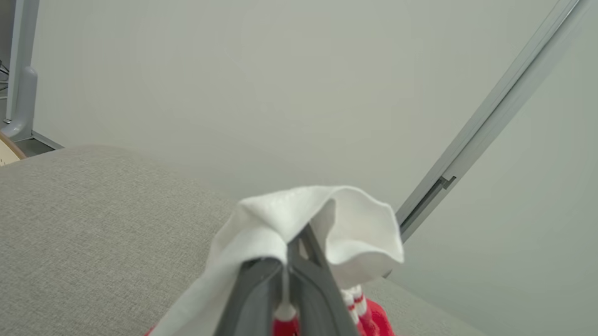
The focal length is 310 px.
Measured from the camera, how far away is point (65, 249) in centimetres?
24.1

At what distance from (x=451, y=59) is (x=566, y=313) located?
2.349 ft

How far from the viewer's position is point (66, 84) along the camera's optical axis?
78.7 cm

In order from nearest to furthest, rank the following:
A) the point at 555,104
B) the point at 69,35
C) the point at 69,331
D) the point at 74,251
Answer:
1. the point at 69,331
2. the point at 74,251
3. the point at 555,104
4. the point at 69,35

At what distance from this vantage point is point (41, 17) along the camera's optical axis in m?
0.742

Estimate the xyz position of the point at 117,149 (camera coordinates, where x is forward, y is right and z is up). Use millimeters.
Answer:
(448, -268, 28)

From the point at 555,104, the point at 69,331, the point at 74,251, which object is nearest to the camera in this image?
the point at 69,331

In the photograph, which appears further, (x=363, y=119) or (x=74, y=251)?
(x=363, y=119)

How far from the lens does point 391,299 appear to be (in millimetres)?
405

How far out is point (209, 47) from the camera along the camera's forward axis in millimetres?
704

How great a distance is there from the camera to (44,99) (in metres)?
0.810

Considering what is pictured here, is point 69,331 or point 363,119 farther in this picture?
point 363,119

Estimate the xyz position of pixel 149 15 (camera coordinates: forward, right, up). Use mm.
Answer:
(701, -333, 341)

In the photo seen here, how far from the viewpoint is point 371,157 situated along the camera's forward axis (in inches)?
28.41

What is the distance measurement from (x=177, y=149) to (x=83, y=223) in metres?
0.540

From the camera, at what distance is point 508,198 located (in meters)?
0.698

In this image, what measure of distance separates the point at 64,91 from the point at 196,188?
64.1 cm

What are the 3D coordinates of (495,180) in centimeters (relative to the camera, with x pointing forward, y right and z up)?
(69.2, 44.2, -2.8)

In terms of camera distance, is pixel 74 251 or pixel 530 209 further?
pixel 530 209

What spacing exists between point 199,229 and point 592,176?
812 millimetres

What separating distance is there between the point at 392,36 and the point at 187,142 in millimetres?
530

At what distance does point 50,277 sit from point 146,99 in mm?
634

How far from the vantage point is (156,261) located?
0.270 metres
